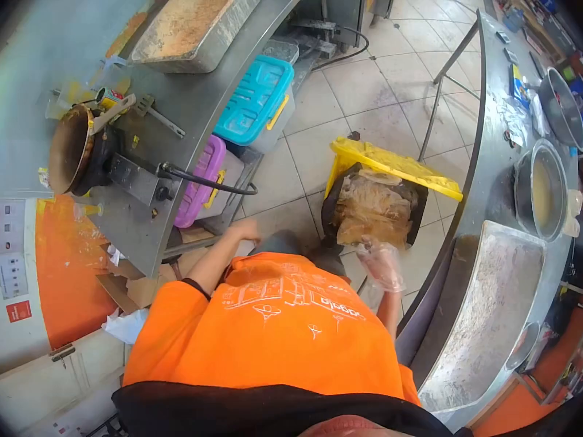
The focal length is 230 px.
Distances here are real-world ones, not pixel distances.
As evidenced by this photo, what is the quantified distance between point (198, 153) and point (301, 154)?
2.718 feet

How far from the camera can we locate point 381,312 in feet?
1.326

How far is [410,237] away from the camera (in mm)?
750

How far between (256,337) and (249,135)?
749mm

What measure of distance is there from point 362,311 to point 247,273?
20.3 cm

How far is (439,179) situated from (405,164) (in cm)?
16.6

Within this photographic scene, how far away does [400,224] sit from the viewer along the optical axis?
765 mm

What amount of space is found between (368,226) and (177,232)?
2.859ft

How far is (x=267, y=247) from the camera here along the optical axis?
67.6 cm

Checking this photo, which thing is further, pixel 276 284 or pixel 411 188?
pixel 411 188

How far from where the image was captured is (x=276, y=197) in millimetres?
1331

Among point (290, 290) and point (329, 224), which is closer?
point (290, 290)

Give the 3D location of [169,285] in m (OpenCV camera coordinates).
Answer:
(-0.206, 0.115, 0.329)

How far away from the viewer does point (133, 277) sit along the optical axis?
39.02 inches

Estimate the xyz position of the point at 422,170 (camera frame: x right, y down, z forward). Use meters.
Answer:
(0.392, -0.143, 0.577)

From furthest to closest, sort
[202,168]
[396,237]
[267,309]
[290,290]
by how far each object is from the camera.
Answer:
1. [202,168]
2. [396,237]
3. [290,290]
4. [267,309]

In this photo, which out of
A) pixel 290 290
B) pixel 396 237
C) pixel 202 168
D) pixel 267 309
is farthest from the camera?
pixel 202 168

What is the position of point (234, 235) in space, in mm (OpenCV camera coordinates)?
(-132, 40, 511)

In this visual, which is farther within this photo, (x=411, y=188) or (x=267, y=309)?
(x=411, y=188)

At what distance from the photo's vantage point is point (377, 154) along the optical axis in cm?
64.8

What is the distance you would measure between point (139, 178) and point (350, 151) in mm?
557

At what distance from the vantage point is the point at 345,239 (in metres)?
0.781

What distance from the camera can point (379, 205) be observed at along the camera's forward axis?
2.621ft
